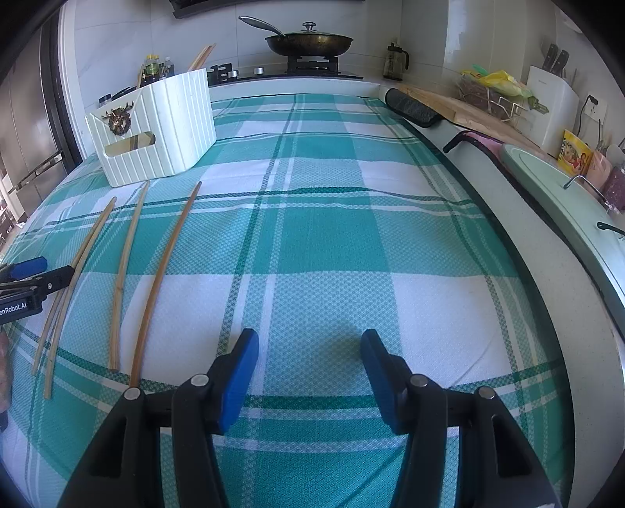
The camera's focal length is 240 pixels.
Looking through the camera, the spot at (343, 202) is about 20.0cm away.
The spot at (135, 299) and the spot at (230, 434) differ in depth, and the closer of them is the spot at (230, 434).
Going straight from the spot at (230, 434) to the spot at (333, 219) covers 16.1cm.
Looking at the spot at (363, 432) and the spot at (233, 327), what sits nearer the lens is the spot at (363, 432).
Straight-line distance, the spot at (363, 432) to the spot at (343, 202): 17.2cm.
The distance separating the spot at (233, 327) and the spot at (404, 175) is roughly 22.9cm.
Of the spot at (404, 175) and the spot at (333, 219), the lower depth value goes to the spot at (333, 219).
